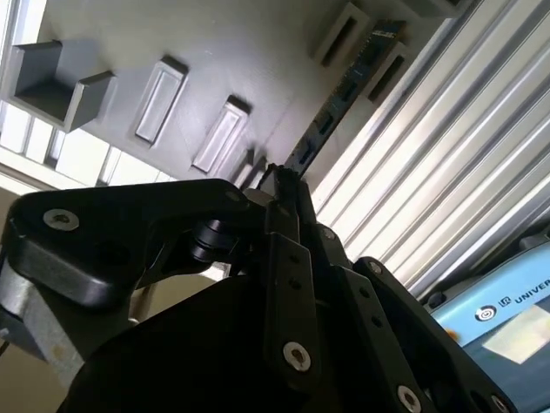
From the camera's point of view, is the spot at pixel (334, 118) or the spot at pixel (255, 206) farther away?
The spot at pixel (334, 118), it's more distant.
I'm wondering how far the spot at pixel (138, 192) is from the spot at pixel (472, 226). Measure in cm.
It's about 28.6 cm.
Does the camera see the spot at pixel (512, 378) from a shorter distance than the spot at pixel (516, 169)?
No.
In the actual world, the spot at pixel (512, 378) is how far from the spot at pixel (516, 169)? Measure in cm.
Around 21.8 cm.
